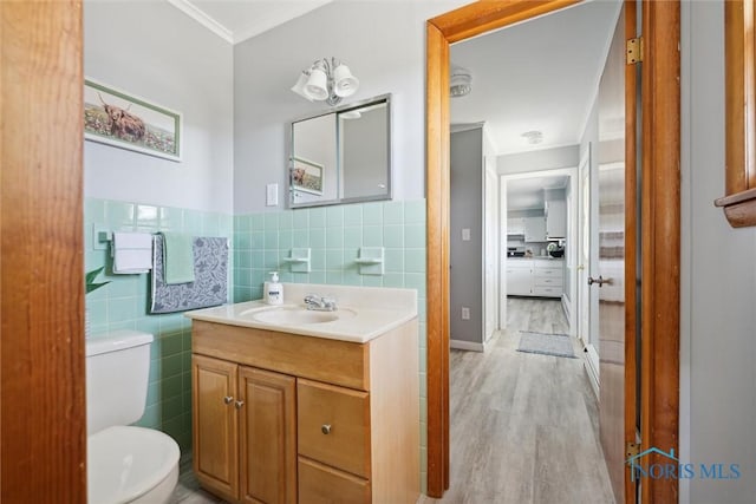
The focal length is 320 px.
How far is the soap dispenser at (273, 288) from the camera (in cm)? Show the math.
Endpoints: (273, 271), (273, 305)
Physical span ≈ 18.4 cm
Span in the image = 305 − 271 = 34 px
Distance = focal length × physical span / span in the image = 320 × 18.4 / 34 = 173.2 cm
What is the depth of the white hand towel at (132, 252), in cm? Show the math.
Endpoints: (132, 231), (132, 274)
Physical span ≈ 19.8 cm
Span in the image = 274 − 231 = 43 px
Distance = focal length × physical span / span in the image = 320 × 19.8 / 43 = 147.3 cm
